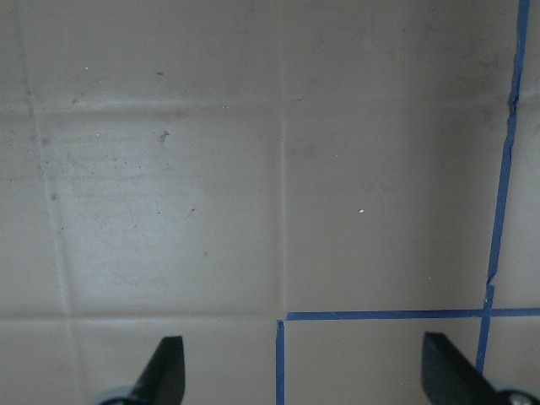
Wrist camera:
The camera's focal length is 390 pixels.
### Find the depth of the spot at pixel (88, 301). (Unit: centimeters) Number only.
44.9

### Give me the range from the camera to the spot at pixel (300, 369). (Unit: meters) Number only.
0.469

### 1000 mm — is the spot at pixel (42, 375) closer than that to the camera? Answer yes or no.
yes

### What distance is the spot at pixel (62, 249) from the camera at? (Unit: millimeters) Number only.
433

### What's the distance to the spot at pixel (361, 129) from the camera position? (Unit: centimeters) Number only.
40.1

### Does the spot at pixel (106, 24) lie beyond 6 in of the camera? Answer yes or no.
yes

